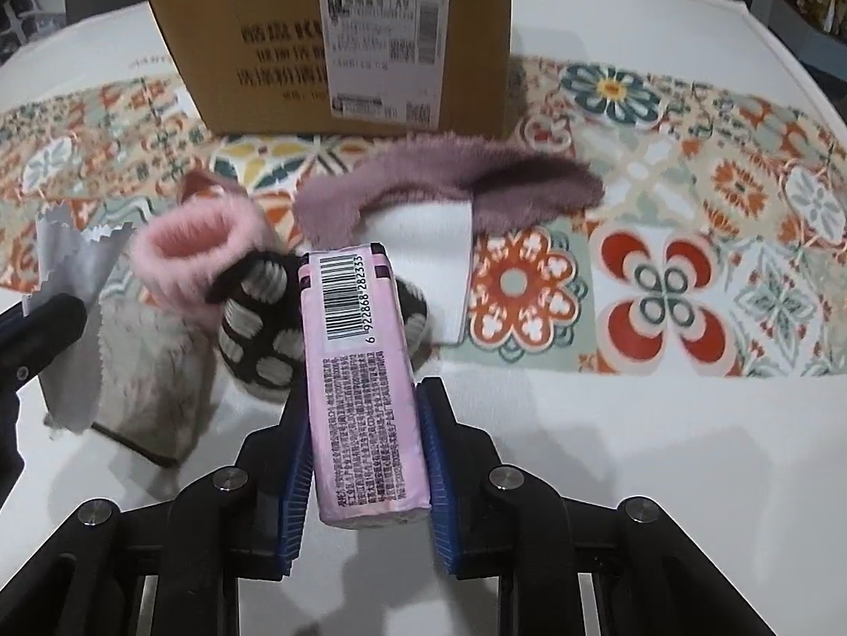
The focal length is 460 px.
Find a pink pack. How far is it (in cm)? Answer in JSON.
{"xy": [358, 354], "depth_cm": 10.4}
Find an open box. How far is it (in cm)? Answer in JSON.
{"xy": [350, 19], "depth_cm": 23.4}
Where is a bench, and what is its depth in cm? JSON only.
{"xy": [655, 464], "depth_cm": 16.9}
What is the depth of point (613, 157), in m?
0.276
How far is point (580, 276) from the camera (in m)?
0.231
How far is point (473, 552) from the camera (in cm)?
6.0
